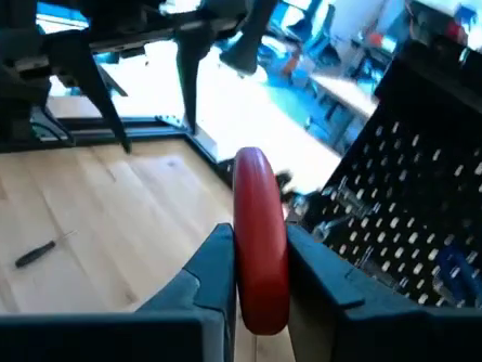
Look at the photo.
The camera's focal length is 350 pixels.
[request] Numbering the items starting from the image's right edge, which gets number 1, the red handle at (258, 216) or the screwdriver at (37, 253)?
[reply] the red handle
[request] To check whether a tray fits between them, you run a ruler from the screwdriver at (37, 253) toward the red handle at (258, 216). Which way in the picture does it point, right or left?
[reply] right
